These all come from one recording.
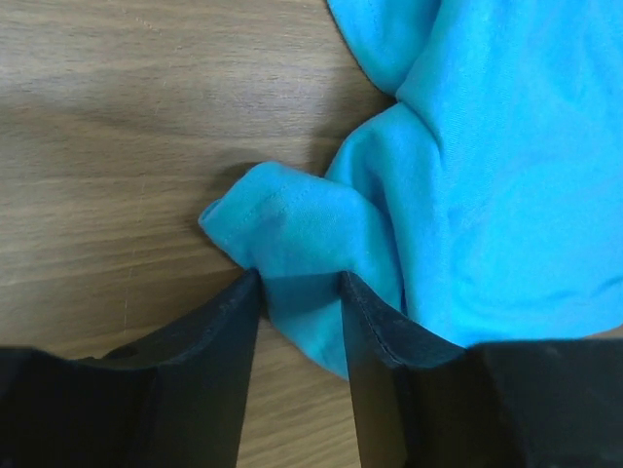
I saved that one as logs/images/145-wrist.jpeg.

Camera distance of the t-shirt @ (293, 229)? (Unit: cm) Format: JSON {"result_cm": 13.1}
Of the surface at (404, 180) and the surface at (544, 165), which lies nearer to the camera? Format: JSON {"result": "surface at (404, 180)"}
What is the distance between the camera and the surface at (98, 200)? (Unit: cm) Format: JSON {"result_cm": 12.1}
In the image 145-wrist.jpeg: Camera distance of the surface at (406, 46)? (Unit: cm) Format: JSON {"result_cm": 14.6}
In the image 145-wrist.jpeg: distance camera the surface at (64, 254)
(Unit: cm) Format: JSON {"result_cm": 12.0}
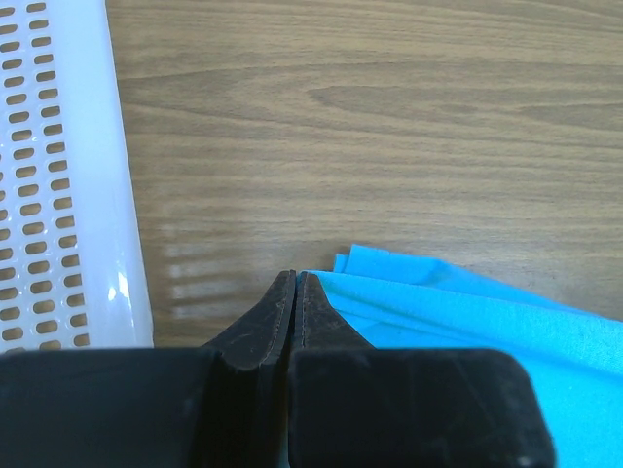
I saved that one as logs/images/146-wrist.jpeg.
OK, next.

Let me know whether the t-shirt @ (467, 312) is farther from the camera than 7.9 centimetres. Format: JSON {"result": true}
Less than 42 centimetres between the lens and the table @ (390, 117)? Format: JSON {"result": true}
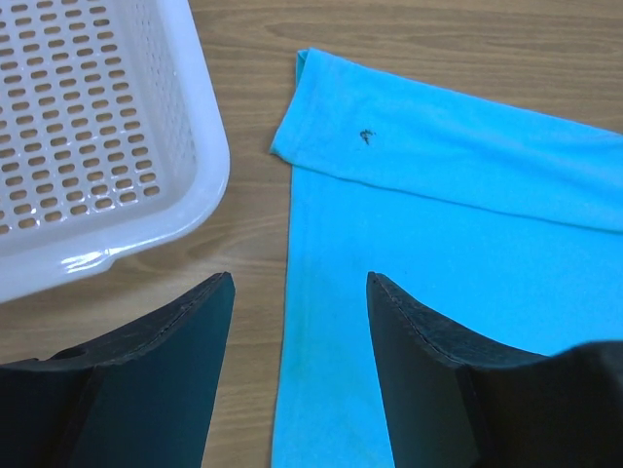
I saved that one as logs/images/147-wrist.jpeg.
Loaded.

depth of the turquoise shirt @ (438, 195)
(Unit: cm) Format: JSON {"result_cm": 30.0}
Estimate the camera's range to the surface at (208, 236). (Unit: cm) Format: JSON {"result_cm": 26.8}
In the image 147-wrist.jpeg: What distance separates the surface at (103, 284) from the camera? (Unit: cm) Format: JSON {"result_cm": 25.3}
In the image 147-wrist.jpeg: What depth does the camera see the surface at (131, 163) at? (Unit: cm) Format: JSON {"result_cm": 26.0}
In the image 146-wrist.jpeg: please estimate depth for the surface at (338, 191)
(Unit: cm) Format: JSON {"result_cm": 19.5}
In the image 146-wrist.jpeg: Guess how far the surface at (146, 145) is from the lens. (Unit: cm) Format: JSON {"result_cm": 19.5}
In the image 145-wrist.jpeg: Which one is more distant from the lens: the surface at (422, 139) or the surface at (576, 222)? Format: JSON {"result": "surface at (576, 222)"}
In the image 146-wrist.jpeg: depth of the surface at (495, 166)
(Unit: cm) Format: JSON {"result_cm": 20.0}
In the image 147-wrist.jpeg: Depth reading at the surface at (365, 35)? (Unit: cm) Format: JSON {"result_cm": 30.5}
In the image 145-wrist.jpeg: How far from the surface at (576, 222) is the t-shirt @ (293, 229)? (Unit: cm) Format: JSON {"result_cm": 21.0}
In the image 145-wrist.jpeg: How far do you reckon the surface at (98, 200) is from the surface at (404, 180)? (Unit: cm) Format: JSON {"result_cm": 10.1}
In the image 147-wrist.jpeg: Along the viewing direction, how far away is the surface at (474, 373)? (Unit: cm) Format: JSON {"result_cm": 5.3}
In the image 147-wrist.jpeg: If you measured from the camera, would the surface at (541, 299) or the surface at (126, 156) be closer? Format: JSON {"result": "surface at (126, 156)"}
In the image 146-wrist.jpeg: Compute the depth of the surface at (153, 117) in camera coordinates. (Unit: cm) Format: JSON {"result_cm": 19.7}
